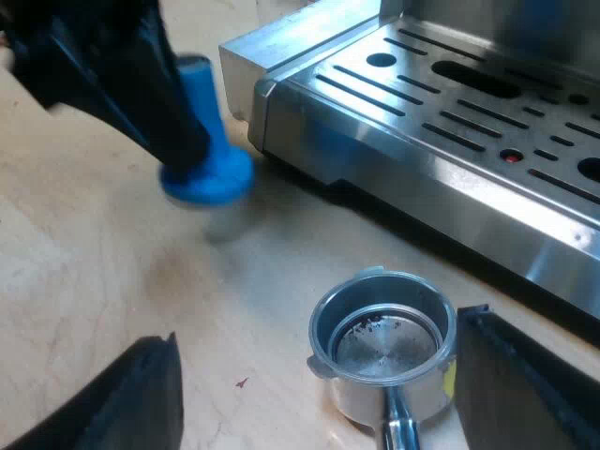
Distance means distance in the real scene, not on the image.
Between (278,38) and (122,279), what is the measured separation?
19.9cm

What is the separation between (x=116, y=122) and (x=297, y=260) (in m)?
0.12

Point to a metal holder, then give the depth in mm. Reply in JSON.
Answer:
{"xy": [382, 342], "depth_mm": 250}

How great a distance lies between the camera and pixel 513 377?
0.09 m

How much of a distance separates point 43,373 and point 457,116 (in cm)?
24.3

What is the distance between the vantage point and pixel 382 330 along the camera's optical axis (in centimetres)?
25.5

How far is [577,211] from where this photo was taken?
0.817 feet

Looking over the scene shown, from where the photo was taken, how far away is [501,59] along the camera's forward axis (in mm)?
351

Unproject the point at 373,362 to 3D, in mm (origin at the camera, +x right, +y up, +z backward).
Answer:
(28, -54, -244)

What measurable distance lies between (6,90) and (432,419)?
0.43 metres

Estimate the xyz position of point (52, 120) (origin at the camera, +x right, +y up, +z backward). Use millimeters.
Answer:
(-193, 86, -435)

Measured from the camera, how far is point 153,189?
36.7 centimetres

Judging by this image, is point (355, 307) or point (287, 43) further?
point (287, 43)

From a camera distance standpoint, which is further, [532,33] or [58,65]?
[532,33]

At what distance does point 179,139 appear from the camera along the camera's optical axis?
27.4 centimetres

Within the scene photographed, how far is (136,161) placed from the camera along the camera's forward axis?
391mm

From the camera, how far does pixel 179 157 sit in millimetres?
283

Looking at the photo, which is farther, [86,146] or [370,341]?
[86,146]
